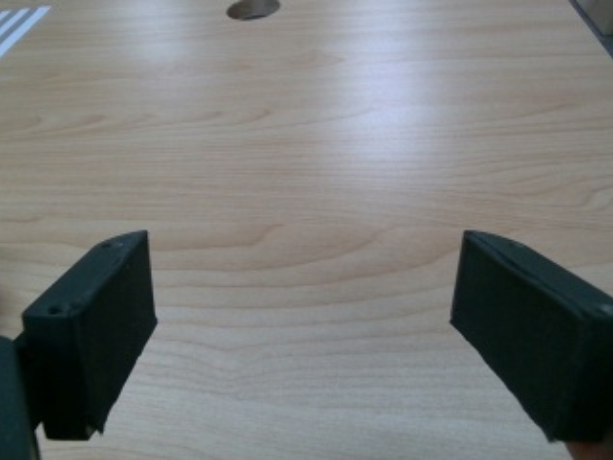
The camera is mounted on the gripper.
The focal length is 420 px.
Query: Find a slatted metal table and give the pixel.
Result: I don't see any slatted metal table in this image.
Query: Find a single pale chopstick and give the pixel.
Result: I'd need a view that shows the single pale chopstick, and this one doesn't.
